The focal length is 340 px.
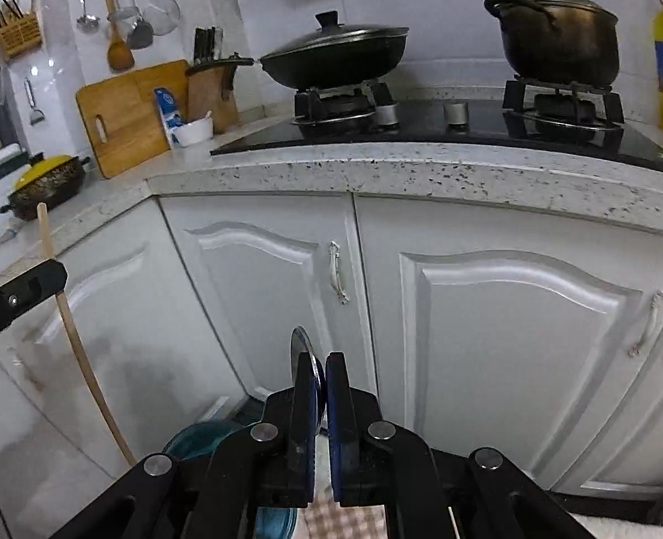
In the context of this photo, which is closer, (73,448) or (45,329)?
(45,329)

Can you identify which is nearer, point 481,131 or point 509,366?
point 481,131

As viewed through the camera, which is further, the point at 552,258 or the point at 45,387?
the point at 45,387

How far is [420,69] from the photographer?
76.0 cm

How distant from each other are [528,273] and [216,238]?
0.518m

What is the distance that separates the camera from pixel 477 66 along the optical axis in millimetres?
684

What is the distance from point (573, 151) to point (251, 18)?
1024mm

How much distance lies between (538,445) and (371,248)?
491mm

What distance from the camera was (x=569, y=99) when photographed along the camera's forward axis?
43.1cm

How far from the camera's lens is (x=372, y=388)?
24.88 inches

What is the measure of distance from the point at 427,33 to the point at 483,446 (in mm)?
954

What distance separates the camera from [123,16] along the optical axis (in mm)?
640

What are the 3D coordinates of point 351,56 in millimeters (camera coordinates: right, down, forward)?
(41, -383, 530)

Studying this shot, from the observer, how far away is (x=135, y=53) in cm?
74.1

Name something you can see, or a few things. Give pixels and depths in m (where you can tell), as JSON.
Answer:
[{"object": "metal spoon", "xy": [301, 344]}, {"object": "chopstick", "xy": [82, 355]}, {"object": "pot", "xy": [554, 33], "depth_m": 0.323}, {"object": "cup", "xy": [204, 438], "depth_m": 0.227}]

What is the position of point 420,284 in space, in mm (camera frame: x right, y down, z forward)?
(119, 20, 445)

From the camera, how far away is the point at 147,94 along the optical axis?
2.581 feet

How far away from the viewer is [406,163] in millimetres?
337
